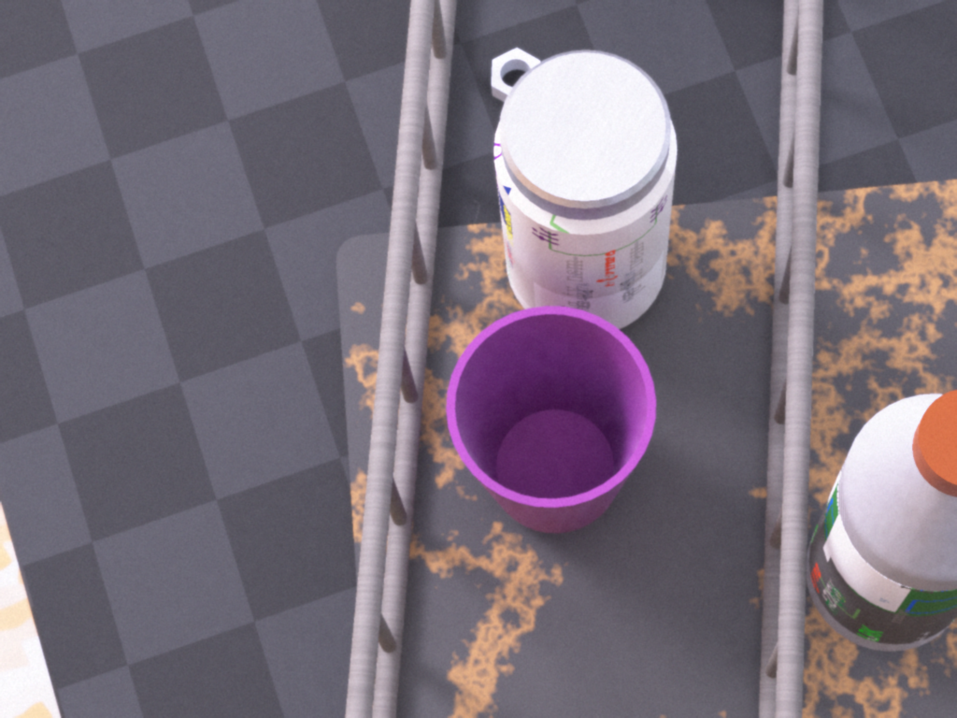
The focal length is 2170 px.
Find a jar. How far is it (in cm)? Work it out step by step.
Pixel: (586, 185)
Edges: (498, 179), (672, 195)
Size in the image = √((672 - 498)² + (195 - 179)²) = 175 px
True size ≈ 6.0 cm
Depth = focal length × true size / size in the image = 2170 × 6.0 / 175 = 74.4 cm
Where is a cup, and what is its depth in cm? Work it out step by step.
Pixel: (551, 414)
Edges: (491, 495), (607, 322)
Size in the image = √((607 - 491)² + (495 - 322)²) = 208 px
True size ≈ 7.4 cm
Depth = focal length × true size / size in the image = 2170 × 7.4 / 208 = 77.2 cm
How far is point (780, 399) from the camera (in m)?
0.800
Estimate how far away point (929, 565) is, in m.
0.678
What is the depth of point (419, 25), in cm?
79.4
